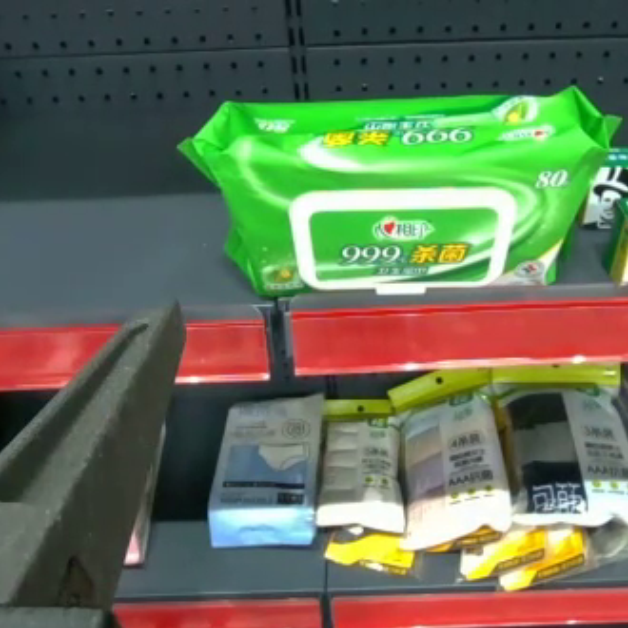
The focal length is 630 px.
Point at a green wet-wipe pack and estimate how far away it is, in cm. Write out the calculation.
Position in the image: (400, 196)
Opposite edges: (227, 202), (589, 186)
Apparent size = √((589 − 227)² + (202 − 186)²) = 362 px
True size ≈ 18.3 cm
Depth = focal length × true size / apparent size = 630 × 18.3 / 362 = 31.8 cm
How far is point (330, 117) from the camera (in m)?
0.329
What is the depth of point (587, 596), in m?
0.696
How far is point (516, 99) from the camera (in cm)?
32.4
